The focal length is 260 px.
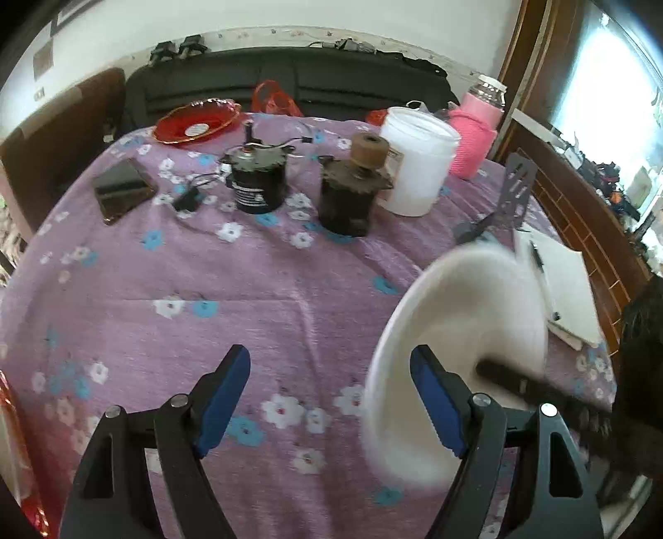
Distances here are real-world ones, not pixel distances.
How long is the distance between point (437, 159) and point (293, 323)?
0.666 ft

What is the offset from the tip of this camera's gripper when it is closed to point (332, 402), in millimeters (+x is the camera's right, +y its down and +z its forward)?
(2, 47, 25)

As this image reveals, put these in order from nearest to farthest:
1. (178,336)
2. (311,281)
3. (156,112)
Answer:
(178,336)
(311,281)
(156,112)

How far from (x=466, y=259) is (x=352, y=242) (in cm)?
12.6

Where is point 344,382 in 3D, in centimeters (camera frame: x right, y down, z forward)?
(1.0, 7.1, 16.4)

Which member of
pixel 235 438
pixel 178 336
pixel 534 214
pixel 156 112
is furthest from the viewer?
pixel 156 112

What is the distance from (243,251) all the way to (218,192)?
9.8 cm

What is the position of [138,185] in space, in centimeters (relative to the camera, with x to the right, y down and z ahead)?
(-25.5, -12.4, 25.0)

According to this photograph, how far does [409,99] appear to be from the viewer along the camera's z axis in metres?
1.01

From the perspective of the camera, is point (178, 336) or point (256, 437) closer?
point (256, 437)

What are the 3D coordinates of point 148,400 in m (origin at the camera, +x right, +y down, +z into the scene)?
(-0.129, 0.086, 0.131)

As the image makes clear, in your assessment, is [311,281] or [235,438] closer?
[235,438]

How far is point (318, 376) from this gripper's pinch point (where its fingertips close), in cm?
4.7

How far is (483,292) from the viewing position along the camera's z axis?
139 millimetres

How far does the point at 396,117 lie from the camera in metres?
0.21

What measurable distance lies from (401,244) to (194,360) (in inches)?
8.29

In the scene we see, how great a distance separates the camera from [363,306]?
20.1 centimetres

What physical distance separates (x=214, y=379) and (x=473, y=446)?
94 millimetres

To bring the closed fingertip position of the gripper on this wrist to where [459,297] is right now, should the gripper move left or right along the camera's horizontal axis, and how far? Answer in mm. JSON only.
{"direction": "right", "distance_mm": 78}

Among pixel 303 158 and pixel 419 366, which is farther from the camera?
pixel 303 158

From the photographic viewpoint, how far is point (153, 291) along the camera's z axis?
17.9 cm

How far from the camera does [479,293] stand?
0.457ft

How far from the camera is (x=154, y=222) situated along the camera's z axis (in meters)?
0.22

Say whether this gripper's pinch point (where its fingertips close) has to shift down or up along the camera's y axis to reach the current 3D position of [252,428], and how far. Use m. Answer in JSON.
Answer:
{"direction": "down", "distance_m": 0.061}

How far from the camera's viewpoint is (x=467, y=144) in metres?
0.31

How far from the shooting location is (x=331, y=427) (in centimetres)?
14.5

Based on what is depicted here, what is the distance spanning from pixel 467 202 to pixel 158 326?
0.40 metres
